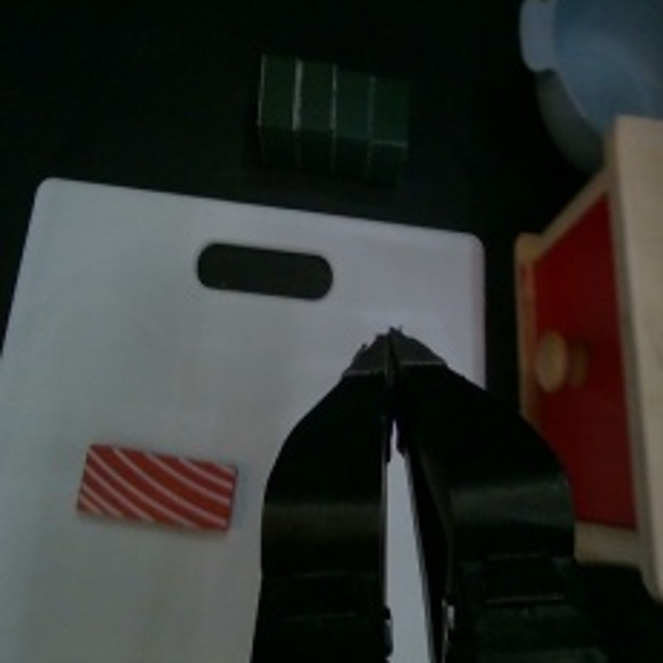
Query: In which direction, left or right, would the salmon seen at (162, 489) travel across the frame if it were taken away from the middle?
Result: Left
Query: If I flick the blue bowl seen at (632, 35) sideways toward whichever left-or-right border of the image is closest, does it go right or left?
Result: Right
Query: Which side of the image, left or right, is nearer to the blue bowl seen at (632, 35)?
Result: Right
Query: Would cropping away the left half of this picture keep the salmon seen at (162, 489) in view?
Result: No
